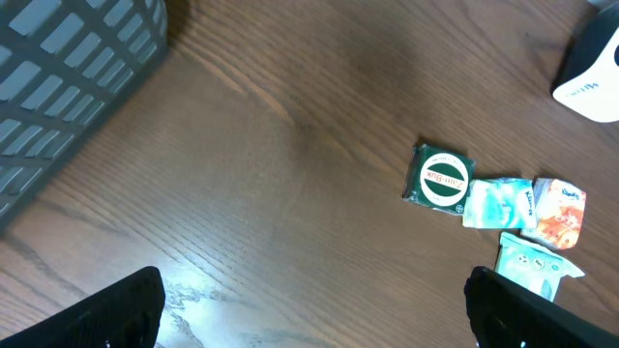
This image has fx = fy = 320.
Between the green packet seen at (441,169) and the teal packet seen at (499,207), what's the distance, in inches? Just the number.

3.0

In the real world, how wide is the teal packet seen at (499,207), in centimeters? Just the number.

7.4

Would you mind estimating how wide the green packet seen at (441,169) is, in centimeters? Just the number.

6.4

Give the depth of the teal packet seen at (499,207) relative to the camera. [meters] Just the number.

0.333

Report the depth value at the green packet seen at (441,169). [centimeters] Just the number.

33.1

